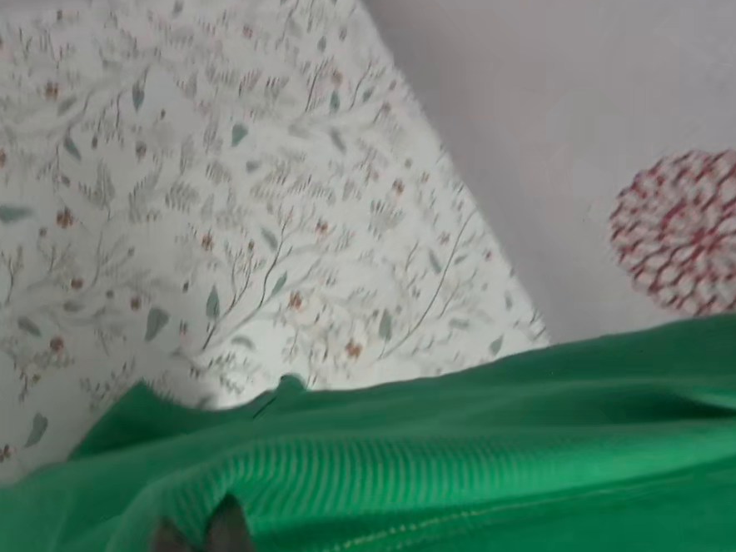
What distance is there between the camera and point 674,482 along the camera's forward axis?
0.514ft

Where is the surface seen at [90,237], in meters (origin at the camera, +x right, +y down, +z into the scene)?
(-0.255, -0.031, 0.471)

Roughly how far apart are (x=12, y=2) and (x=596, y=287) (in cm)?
74.3

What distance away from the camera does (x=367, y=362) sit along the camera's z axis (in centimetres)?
60.4

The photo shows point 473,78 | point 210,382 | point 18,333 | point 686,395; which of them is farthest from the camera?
point 473,78

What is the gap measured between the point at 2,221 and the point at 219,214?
20.9cm

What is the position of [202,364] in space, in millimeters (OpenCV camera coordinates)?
(-153, 76, 502)

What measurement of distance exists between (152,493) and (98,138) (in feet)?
1.630

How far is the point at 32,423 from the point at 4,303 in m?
0.096

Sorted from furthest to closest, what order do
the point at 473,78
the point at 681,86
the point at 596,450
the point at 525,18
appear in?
the point at 473,78
the point at 525,18
the point at 681,86
the point at 596,450

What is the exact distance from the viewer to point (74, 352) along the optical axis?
0.438 metres

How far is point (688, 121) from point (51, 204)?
631 millimetres

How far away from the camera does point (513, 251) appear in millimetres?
794

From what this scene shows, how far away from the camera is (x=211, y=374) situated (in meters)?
0.504

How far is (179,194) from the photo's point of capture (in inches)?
21.09

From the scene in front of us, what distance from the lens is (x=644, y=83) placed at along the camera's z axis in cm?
66.6

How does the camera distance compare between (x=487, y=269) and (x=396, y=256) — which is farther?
(x=487, y=269)

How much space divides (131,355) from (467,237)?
0.434 m

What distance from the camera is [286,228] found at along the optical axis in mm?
597

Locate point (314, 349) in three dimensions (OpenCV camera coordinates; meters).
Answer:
(-0.059, 0.067, 0.572)

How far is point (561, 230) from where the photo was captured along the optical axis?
0.786 metres

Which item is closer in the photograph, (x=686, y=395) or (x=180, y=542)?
(x=180, y=542)

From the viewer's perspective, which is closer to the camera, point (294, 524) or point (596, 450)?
point (294, 524)
